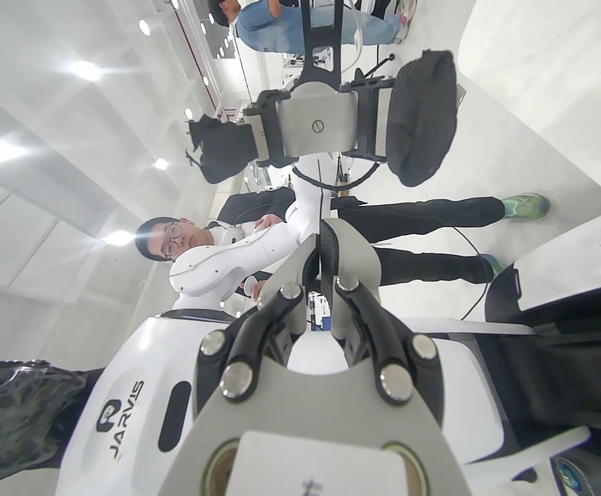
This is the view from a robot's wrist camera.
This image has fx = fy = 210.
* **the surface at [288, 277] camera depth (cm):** 9.8
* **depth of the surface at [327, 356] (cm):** 33.9
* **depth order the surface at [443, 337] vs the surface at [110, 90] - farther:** surface at [110, 90]
